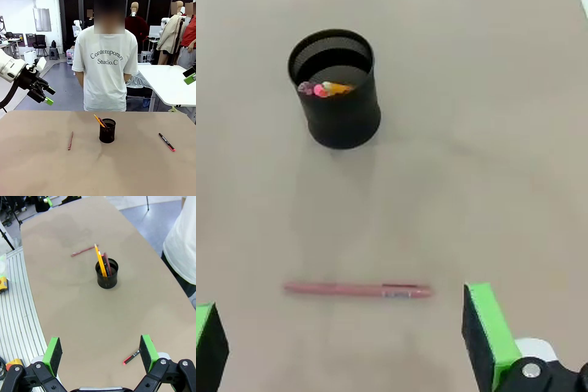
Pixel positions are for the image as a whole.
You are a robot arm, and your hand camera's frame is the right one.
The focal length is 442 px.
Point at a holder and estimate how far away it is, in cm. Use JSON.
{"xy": [335, 93], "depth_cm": 38.4}
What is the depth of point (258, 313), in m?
0.419
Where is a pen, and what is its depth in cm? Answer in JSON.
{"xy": [358, 290], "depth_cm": 41.1}
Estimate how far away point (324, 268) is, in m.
0.429
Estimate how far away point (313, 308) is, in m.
0.414
